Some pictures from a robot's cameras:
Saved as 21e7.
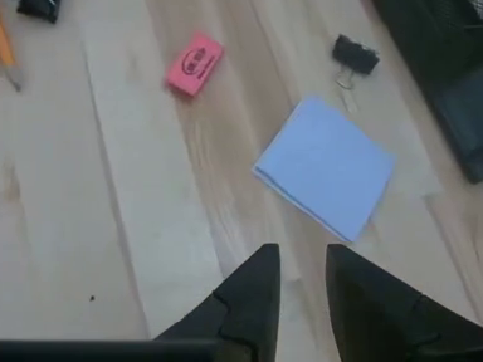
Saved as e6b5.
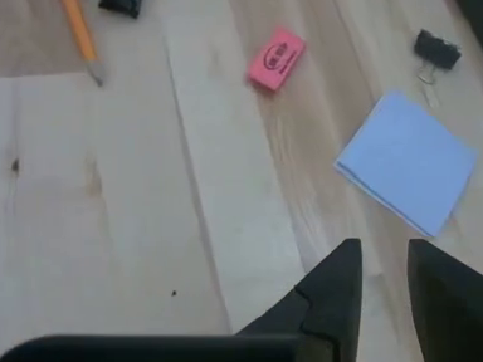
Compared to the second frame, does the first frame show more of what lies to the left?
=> no
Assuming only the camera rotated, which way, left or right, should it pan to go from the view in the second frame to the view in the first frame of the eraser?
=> right
